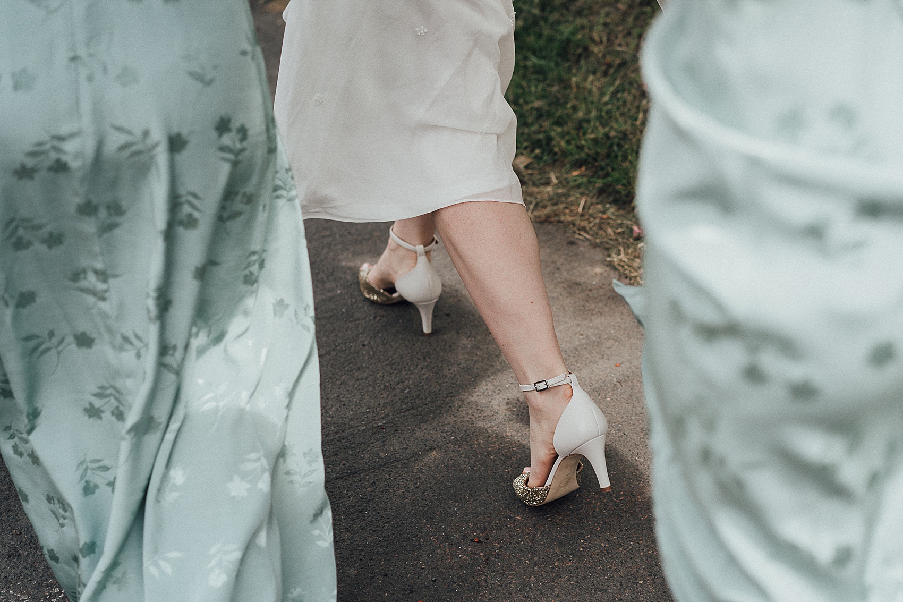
need width of the shoe heel seen at (596, 460)
Answer in meters. Reply in plain English. -> I'd estimate 0.02 metres.
depth of the white high heel shoe seen at (570, 446)
Answer in meters. Reply in plain English. -> The camera is 1.73 metres from the white high heel shoe seen at (570, 446).
From end to end, how long is the shoe heel seen at (596, 460) (meters)? Reply in plain English. -> About 0.07 metres.
dist the shoe heel seen at (596, 460) to the white high heel shoe seen at (570, 446) (meters)? Reply in plain English. -> ~0.05 metres
please estimate depth for the shoe heel seen at (596, 460)
Answer in meters. Reply in plain English. -> 1.75 metres.
